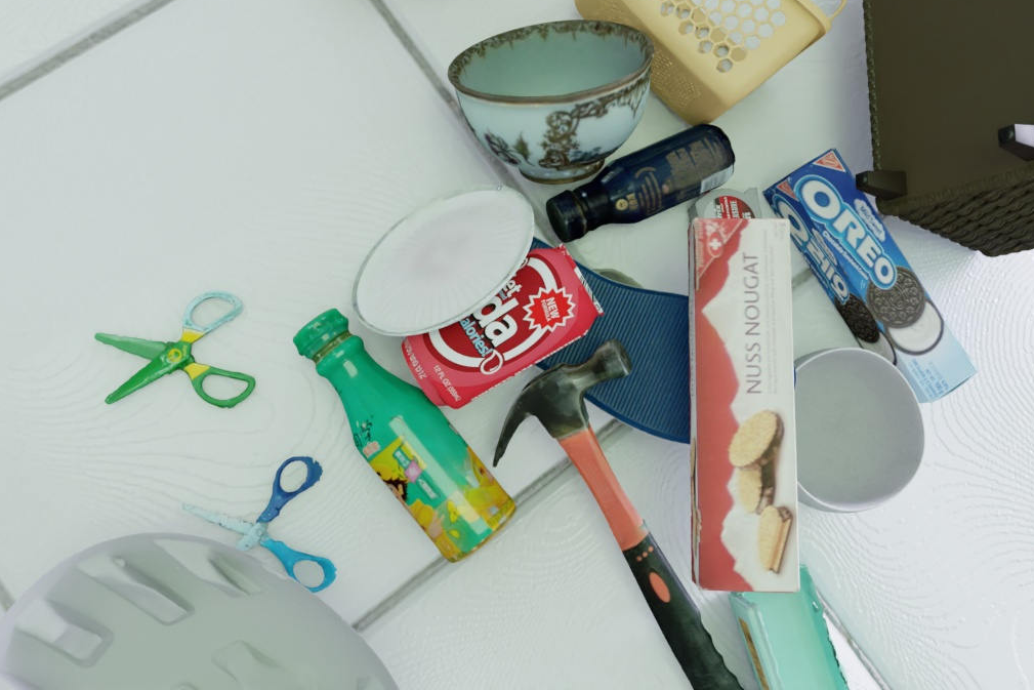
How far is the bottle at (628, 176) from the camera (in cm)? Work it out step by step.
Opposite edges: (549, 223), (732, 146)
Actual span parallel to the image plane ~ 16.4 cm
Apparent span = sqrt((732 - 549)**2 + (223 - 146)**2) = 199 px
Focal length ~ 940 px
Distance from the camera = focal length * actual span / apparent span = 940 * 16.4 / 199 = 77.5 cm
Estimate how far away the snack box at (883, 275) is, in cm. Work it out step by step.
Opposite edges: (800, 165), (945, 396)
Actual span parallel to the image plane ~ 23.3 cm
Apparent span = sqrt((945 - 800)**2 + (396 - 165)**2) = 273 px
Distance from the camera = focal length * actual span / apparent span = 940 * 23.3 / 273 = 80.2 cm
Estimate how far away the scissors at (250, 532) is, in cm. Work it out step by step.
Opposite edges: (183, 506), (335, 578)
Actual span parallel to the image plane ~ 12.8 cm
Apparent span = sqrt((335 - 183)**2 + (578 - 506)**2) = 168 px
Distance from the camera = focal length * actual span / apparent span = 940 * 12.8 / 168 = 71.6 cm
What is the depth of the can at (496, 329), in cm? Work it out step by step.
Opposite edges: (415, 380), (582, 277)
Actual span parallel to the image plane ~ 14.8 cm
Apparent span = sqrt((582 - 415)**2 + (380 - 277)**2) = 196 px
Distance from the camera = focal length * actual span / apparent span = 940 * 14.8 / 196 = 71.0 cm
